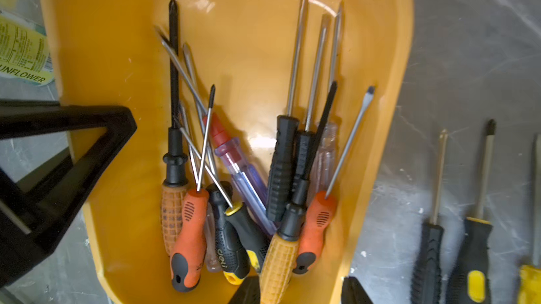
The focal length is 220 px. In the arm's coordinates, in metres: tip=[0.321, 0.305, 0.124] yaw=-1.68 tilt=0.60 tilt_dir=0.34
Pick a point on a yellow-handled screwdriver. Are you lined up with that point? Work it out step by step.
Yellow-handled screwdriver: pixel (277, 272)
Spot straight below the gripper: (322, 243)
Gap right in the picture ≈ -0.030 m
Gap up in the picture ≈ -0.019 m
Picture right, in the arm's axes = (cos(yaw), sin(yaw)) = (cos(-1.68), sin(-1.68)) = (-0.109, -0.994)
Picture up, in the arm's axes = (-sin(yaw), cos(yaw)) = (0.994, -0.109)
Move = gap right × picture right + gap up × picture up = -0.030 × (-0.109, -0.994) + (-0.019) × (0.994, -0.109) = (-0.016, 0.032) m
Goal = tip + move = (0.321, 0.305) + (-0.016, 0.032) = (0.305, 0.337) m
Distance to move = √((-0.016)² + 0.032²) = 0.036 m
Lined up (within 0.02 m)? 0.036 ≥ 0.02, so no
